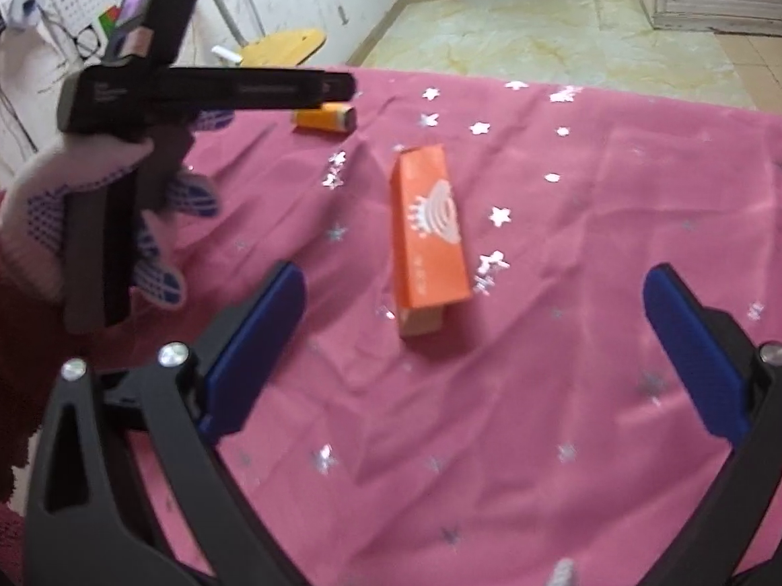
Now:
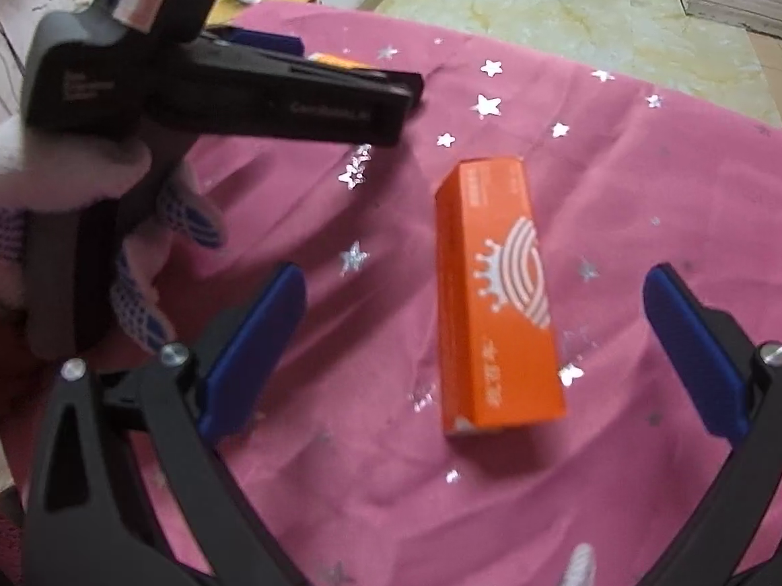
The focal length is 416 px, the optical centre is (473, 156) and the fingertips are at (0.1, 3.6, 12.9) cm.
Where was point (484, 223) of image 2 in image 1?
[417, 188]
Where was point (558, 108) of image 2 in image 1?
[480, 112]
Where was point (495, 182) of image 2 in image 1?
[424, 161]
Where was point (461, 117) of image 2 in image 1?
[408, 130]
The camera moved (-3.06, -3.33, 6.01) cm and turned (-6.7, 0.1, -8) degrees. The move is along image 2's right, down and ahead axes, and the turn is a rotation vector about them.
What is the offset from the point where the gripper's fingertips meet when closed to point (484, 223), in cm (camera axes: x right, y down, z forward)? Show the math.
Match in image 1: (417, 188)
Lens distortion: small
Without the rotation = (417, 188) rotated by (6.7, -0.1, 8) degrees = (416, 131)
Disparity in y = 131 - 223 = -92 px
Pixels from centre = 131 - 156 = -25 px
Depth = (focal length * move down - pixels from centre * move ahead) / disparity = (416 * (-3.33) - (-25) * 6.01) / (-92) = (-1385.28 - (-150.25)) / (-92) = -1235.03 / (-92) = 13.4 cm
Right of the camera = (x - centre x) * depth / focal length = (484 - 473) * 13.4 / 416 = 0.4 cm
Down from the camera = (y - centre y) * depth / focal length = (223 - 156) * 13.4 / 416 = 2.2 cm
Offset = (right, down, depth) - fingertips = (0.4, 2.2, 13.4) - (0.1, 3.6, 12.9) = (0.3, -1.4, 0.5) cm
Between the fingers? maybe
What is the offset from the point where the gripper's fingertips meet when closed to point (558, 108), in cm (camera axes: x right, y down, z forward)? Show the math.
Match in image 1: (480, 112)
Lens distortion: small
Without the rotation = (480, 112) rotated by (6.7, -0.1, 8) degrees = (489, 64)
Disparity in x = 489 - 558 = -69 px
Pixels from centre = 489 - 473 = 16 px
Depth = (focal length * move right - pixels from centre * move ahead) / disparity = (416 * (-3.06) - 16 * 6.01) / (-69) = (-1272.96 - 96.16) / (-69) = -1369.12 / (-69) = 19.8 cm
Right of the camera = (x - centre x) * depth / focal length = (558 - 473) * 19.8 / 416 = 4.0 cm
Down from the camera = (y - centre y) * depth / focal length = (108 - 156) * 19.8 / 416 = -2.3 cm
Offset = (right, down, depth) - fingertips = (4.0, -2.3, 19.8) - (0.1, 3.6, 12.9) = (3.9, -5.9, 6.9) cm
Between the fingers? no
